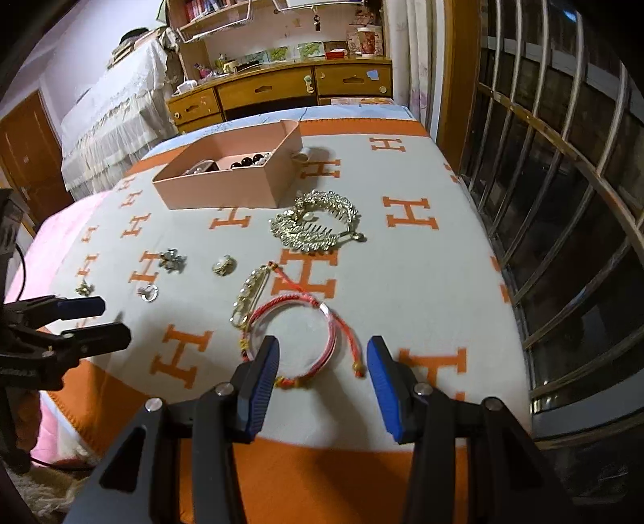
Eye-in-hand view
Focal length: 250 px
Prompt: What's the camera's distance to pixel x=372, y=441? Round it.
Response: 11 centimetres, roughly.

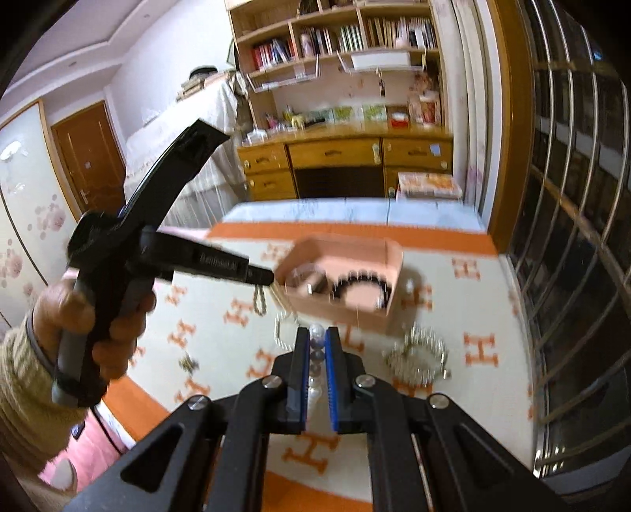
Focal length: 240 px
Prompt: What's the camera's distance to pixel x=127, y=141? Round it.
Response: 163 centimetres, roughly.

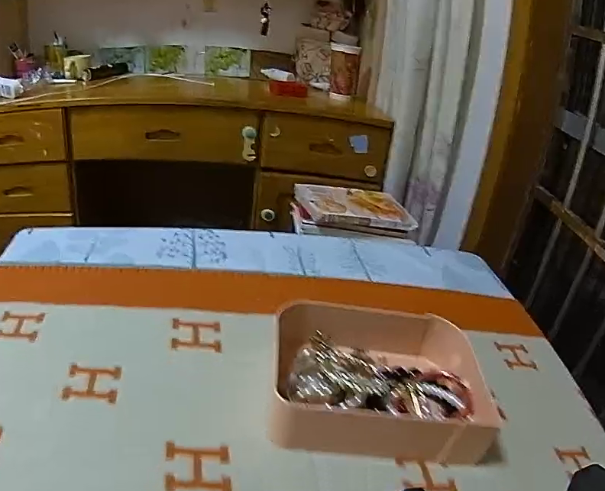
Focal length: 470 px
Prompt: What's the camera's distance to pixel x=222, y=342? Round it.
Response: 41 centimetres, roughly.

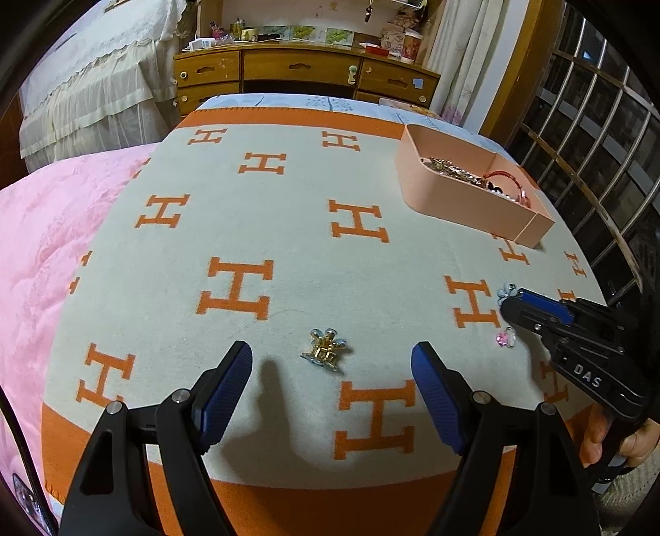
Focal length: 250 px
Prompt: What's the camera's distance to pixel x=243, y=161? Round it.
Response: 23 centimetres, roughly.

